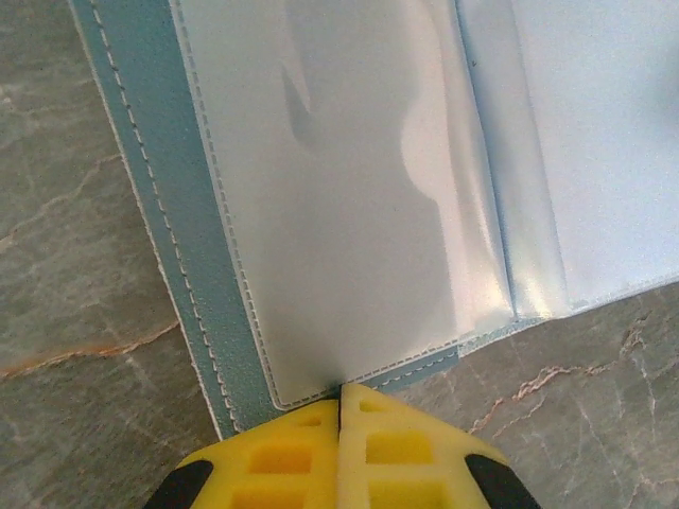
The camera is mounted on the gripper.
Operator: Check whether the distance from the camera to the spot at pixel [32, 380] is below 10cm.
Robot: Yes.
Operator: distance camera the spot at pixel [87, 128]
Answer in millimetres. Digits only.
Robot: 75
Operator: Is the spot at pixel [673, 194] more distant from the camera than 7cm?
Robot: Yes.
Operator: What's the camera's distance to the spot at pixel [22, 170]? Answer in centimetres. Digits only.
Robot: 7.3
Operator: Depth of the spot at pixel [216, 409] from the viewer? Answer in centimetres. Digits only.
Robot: 8.5
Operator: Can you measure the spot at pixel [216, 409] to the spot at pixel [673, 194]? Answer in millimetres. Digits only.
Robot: 130
